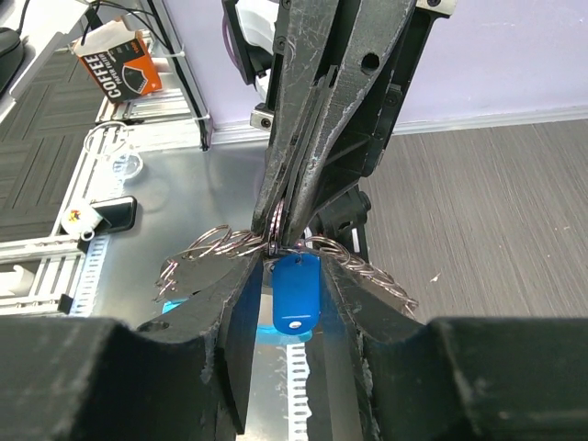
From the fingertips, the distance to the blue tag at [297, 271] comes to 0.3 inches.
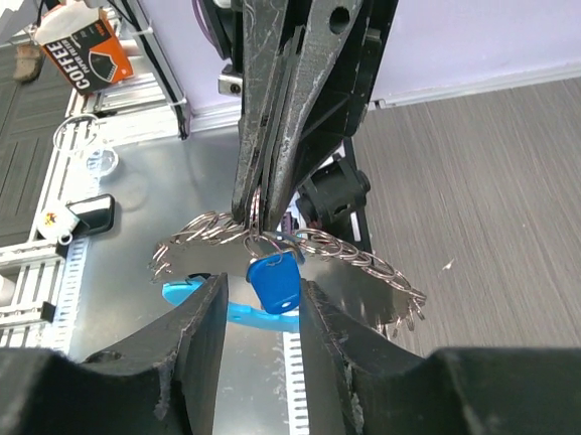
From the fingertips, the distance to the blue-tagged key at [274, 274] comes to 0.3 inches.
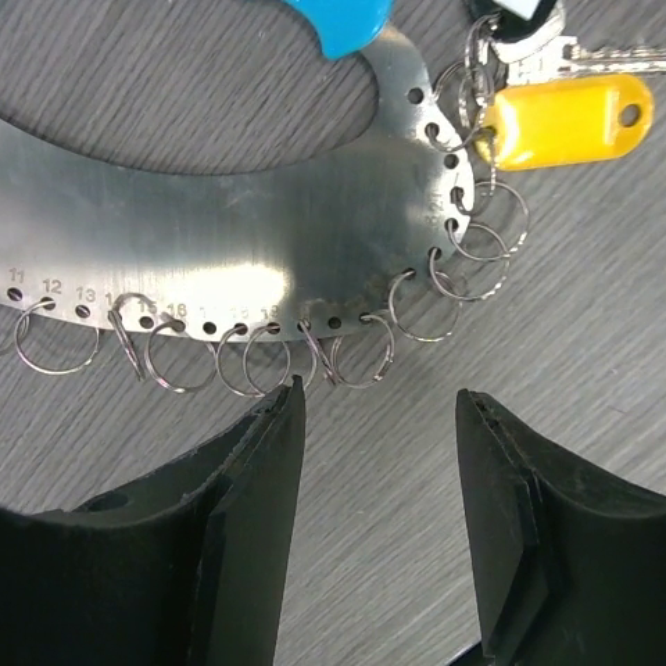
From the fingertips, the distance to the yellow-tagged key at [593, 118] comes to 3.7 inches.
